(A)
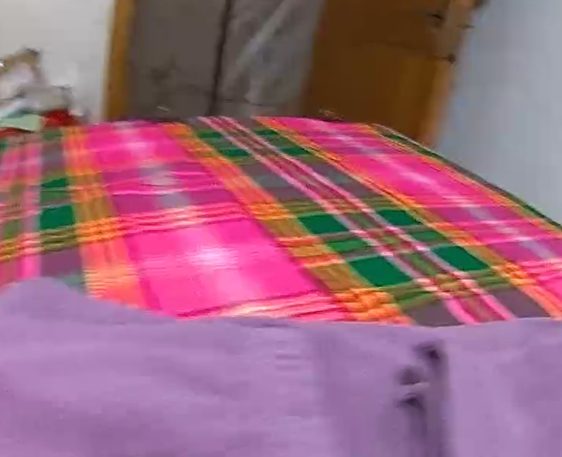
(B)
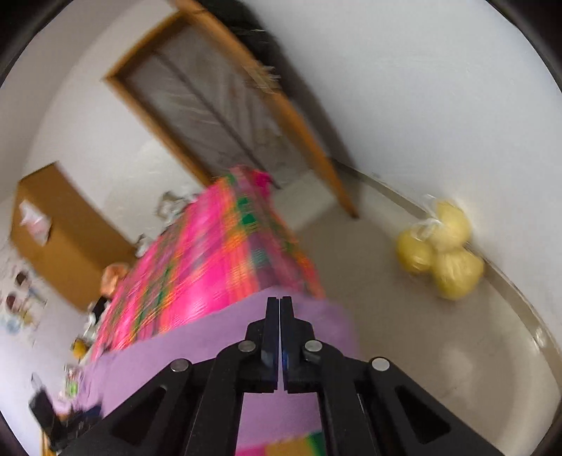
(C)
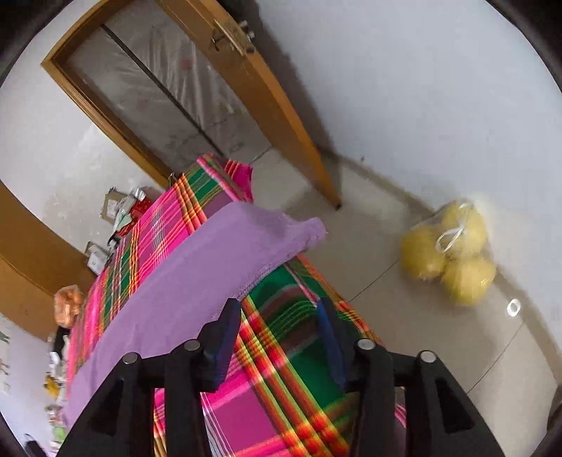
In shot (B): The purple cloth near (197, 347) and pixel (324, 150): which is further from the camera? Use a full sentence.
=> Between the purple cloth near (197, 347) and pixel (324, 150), the one lying at greater depth is pixel (324, 150).
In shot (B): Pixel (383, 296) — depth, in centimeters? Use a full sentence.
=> The distance between the lens and pixel (383, 296) is 80.0 cm.
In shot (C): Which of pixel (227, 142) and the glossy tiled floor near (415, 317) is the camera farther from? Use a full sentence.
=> When pixel (227, 142) and the glossy tiled floor near (415, 317) are compared by camera distance, the farther is pixel (227, 142).
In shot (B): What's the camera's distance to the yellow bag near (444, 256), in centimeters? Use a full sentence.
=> The yellow bag near (444, 256) appears at a camera distance of 54.3 cm.
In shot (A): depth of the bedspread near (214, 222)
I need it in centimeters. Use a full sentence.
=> The distance from the camera to the bedspread near (214, 222) comes out to 35.5 cm.
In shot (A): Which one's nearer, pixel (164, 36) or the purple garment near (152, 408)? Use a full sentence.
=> Between pixel (164, 36) and the purple garment near (152, 408), the one more in the foreground is the purple garment near (152, 408).
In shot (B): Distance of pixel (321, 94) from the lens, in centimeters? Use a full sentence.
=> Pixel (321, 94) sits 93.6 cm from the camera.
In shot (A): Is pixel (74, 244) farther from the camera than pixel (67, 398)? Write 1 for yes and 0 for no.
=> 1
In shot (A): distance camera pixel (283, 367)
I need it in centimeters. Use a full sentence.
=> The estimated depth of pixel (283, 367) from the camera is 17.1 cm.
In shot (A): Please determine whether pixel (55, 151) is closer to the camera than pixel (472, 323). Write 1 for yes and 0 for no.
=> 0
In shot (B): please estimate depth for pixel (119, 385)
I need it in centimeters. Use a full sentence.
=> Seen from the camera, pixel (119, 385) lies at a depth of 19.5 cm.
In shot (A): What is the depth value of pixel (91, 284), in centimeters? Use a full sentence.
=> Pixel (91, 284) is at a depth of 26.7 cm.
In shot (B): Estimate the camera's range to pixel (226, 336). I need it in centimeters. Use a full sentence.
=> Relative to the camera, pixel (226, 336) sits at a depth of 15.3 cm.
